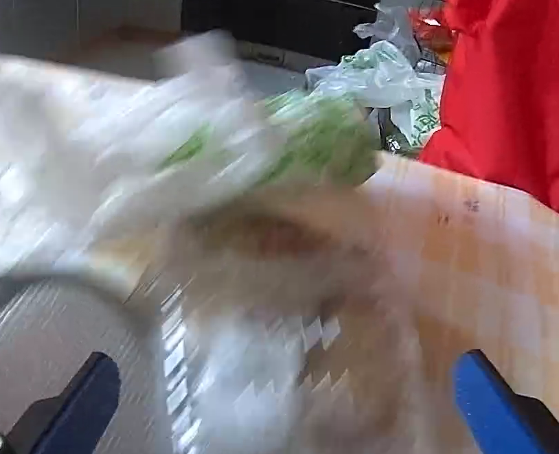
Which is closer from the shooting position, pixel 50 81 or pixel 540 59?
pixel 540 59

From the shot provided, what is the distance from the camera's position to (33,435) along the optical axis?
6.7cm

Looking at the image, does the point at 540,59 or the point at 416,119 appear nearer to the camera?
the point at 540,59

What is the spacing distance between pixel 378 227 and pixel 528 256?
0.142 metres

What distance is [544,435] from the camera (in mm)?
65

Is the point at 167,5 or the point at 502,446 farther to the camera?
the point at 167,5

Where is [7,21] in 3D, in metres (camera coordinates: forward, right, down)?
(1.183, -1.001, -0.761)

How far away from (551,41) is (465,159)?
0.531 ft

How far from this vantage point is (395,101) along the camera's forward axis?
0.961m

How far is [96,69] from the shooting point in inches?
61.80

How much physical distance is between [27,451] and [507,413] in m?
0.099

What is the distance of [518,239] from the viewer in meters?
0.340

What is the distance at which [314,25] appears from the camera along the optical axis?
1.684 m

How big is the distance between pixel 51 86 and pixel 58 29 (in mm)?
1394

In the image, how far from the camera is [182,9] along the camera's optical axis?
179.9 cm

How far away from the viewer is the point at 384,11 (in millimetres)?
1197

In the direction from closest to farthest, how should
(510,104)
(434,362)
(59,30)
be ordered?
(434,362) < (510,104) < (59,30)

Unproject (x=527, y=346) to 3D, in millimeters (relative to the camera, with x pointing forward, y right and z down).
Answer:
(252, 174, 83)

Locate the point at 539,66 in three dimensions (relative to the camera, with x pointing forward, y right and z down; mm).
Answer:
(300, 225, -142)

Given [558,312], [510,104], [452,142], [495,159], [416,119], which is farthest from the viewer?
[416,119]

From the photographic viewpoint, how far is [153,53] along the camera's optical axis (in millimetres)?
1759

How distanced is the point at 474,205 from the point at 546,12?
0.630ft

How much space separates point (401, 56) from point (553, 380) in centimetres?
94.9
